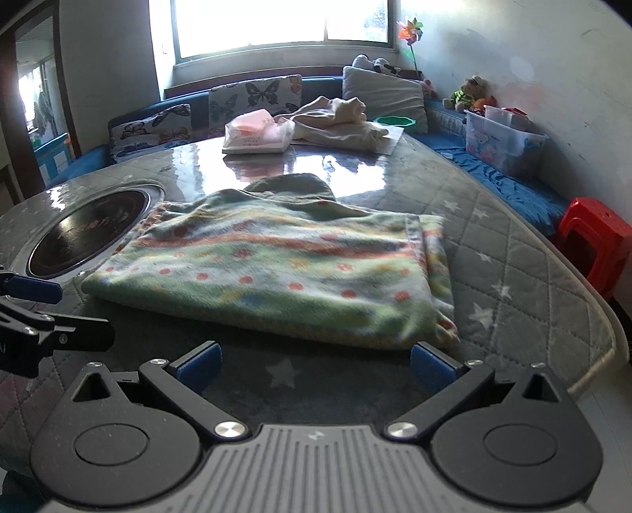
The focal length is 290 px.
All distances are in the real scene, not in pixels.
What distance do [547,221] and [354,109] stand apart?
2.965ft

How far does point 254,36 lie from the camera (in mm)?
1997

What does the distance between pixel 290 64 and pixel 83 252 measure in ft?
8.376

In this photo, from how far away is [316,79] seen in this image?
5.548 ft

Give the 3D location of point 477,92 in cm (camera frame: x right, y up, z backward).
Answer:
(103.9, 116.1, -141.0)

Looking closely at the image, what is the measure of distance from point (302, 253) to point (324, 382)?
3.88 inches

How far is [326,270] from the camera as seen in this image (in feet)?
0.679

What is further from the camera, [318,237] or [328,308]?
[318,237]

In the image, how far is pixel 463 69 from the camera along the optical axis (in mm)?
1472

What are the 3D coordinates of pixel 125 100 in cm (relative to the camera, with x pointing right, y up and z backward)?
(-136.9, 123.7, -150.0)

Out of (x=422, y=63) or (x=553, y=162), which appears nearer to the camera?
(x=553, y=162)

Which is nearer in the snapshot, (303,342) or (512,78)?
(303,342)

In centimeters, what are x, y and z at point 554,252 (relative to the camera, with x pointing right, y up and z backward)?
(26.8, 2.3, -24.9)

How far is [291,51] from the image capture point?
2.035 meters

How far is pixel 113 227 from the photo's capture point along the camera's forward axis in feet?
1.094

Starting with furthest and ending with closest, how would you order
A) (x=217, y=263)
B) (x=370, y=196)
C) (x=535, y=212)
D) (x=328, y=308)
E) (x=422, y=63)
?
(x=422, y=63)
(x=535, y=212)
(x=370, y=196)
(x=217, y=263)
(x=328, y=308)

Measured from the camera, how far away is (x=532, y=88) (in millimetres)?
1009

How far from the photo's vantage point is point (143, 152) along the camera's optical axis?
58.07 inches

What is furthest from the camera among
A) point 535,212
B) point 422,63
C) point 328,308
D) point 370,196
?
point 422,63

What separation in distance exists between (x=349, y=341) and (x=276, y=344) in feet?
0.157

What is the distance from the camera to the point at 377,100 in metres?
1.677

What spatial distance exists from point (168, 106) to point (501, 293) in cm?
210.2

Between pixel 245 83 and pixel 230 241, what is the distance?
5.911ft
